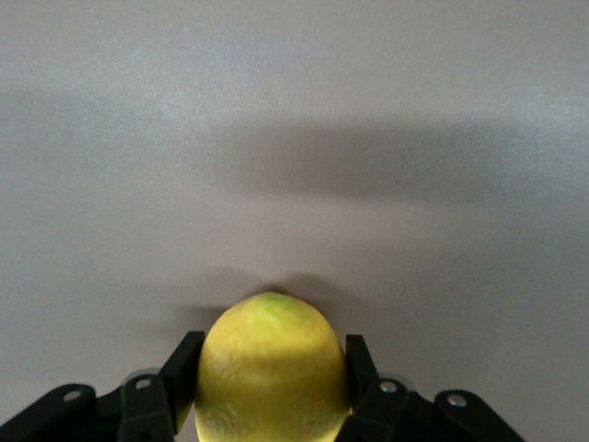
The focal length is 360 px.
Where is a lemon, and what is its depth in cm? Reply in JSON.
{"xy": [272, 381], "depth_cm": 12.1}
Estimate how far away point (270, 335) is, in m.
0.13
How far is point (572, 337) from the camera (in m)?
0.17
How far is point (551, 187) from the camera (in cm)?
15.0
